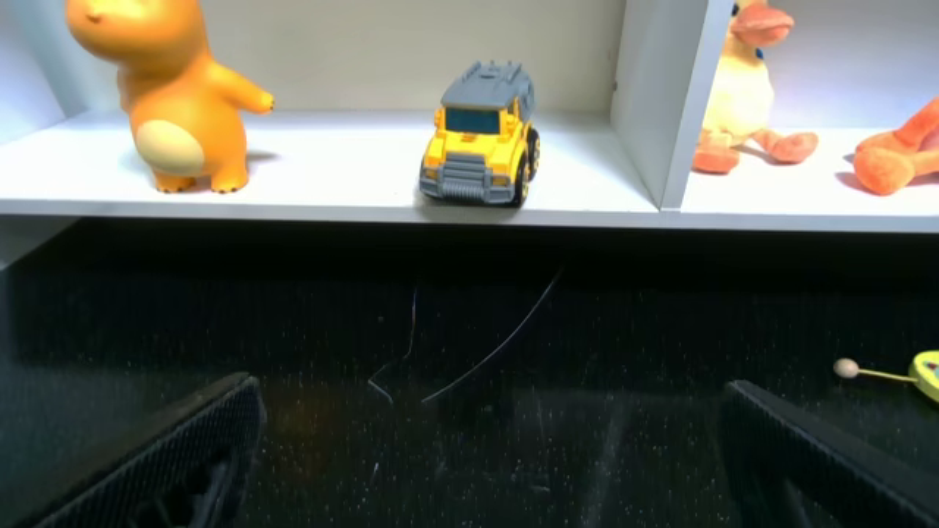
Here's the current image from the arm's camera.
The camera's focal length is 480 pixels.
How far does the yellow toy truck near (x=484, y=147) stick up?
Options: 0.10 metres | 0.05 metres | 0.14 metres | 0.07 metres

0.07 metres

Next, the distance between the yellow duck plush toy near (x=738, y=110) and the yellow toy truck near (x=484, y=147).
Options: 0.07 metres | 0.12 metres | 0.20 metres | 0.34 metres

0.20 metres

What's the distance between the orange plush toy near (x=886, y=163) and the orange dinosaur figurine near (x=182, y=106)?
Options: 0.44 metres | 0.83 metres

0.44 metres

